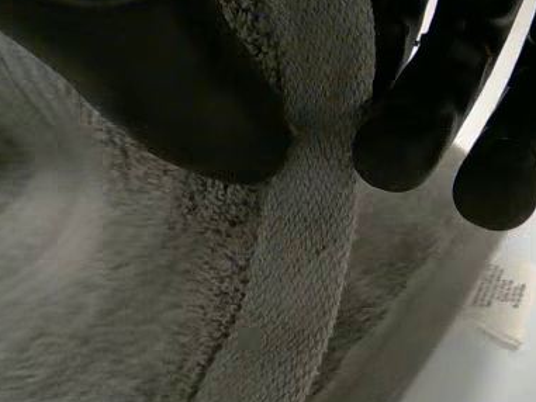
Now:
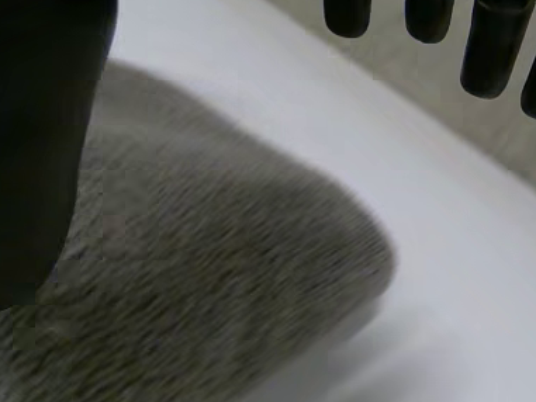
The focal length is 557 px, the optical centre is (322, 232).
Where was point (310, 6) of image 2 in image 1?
out of view
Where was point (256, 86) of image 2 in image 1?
out of view
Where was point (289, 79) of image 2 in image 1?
out of view
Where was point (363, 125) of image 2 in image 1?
out of view
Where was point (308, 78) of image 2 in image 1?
out of view
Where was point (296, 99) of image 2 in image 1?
out of view
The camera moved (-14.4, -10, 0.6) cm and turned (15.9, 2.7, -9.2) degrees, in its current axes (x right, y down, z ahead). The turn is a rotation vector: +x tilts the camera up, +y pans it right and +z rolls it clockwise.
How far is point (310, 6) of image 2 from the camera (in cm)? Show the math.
Same point in image 1: out of view, so can't triangulate
Estimated depth ~ 83.9 cm
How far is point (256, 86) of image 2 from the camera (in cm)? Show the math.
Same point in image 1: out of view, so can't triangulate
Estimated depth ~ 55.5 cm
